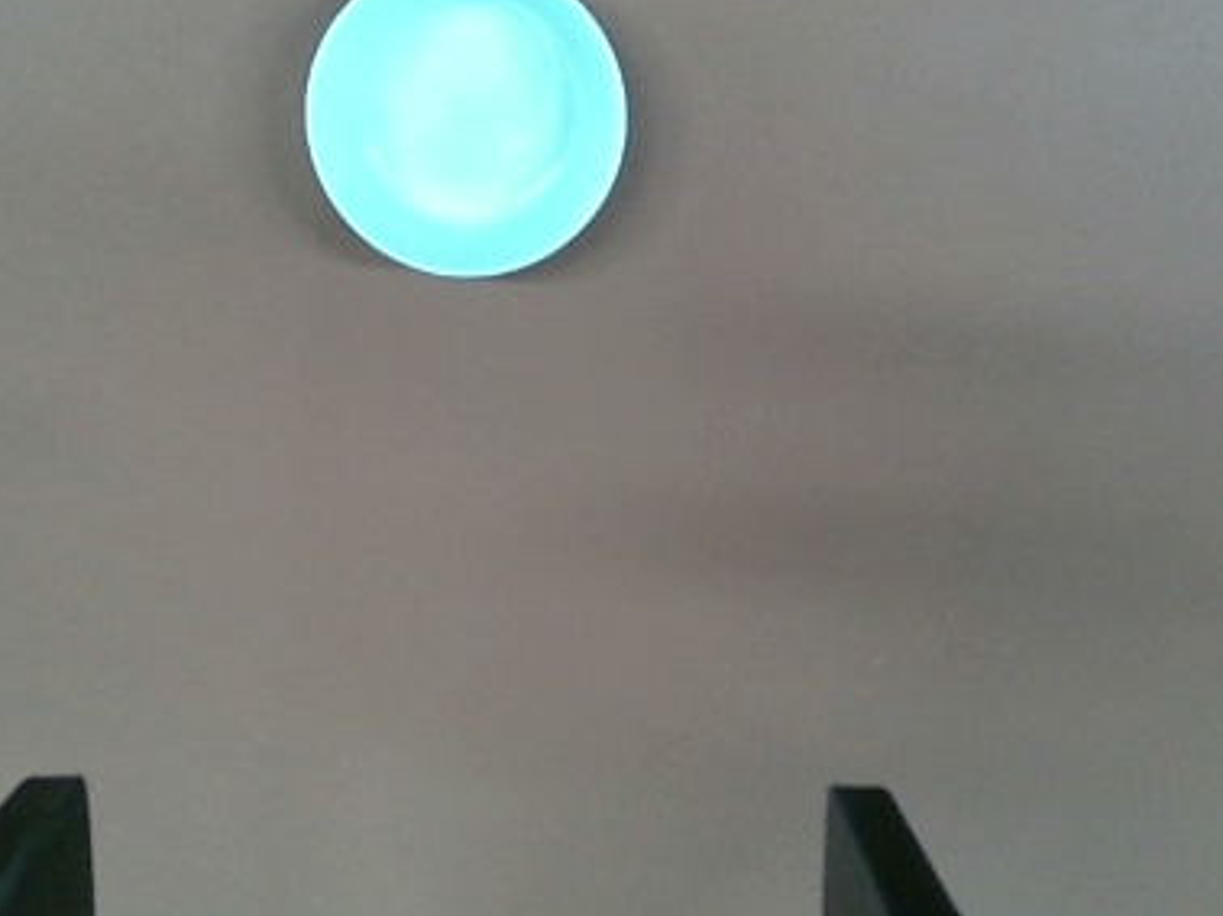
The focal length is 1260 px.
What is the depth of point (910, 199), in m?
0.53
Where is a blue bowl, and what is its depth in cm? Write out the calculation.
Position in the image: (467, 118)
Endpoints: (308, 116), (626, 116)
Size in the image = 626 − 308 = 318 px
Actual size ≈ 12.0 cm
Distance from the camera = focal length × actual size ÷ size in the image = 1260 × 12.0 ÷ 318 = 47.5 cm
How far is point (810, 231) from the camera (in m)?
0.53
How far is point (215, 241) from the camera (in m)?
0.52
